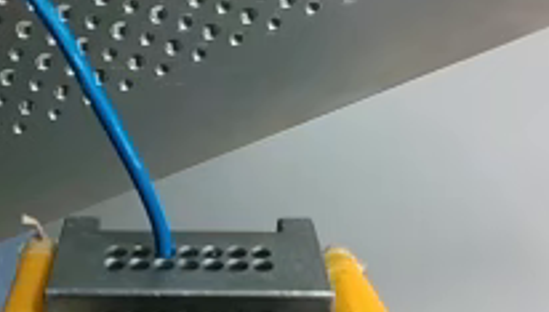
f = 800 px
### does the grey perforated connector near column 185, row 262 sit closer to the lens than the spot at pixel column 454, row 241 does
yes

### Which one's further back, the spot at pixel column 345, row 174 or the spot at pixel column 390, row 12?
the spot at pixel column 345, row 174

### Please tell me the depth of the spot at pixel column 329, row 52 as seen from the camera. Answer in mm.
418 mm

### i need the depth for the spot at pixel column 499, row 273
Answer in mm.
847 mm

### What's the distance from my viewpoint to the spot at pixel column 9, row 196? Answer in mm.
428 mm

### Say the depth of the spot at pixel column 502, row 238. Answer in mm.
847 mm

### Estimate how far the spot at pixel column 345, row 174 lies from the grey perforated connector near column 185, row 262 in the physical scene. Answer in mm.
771 mm

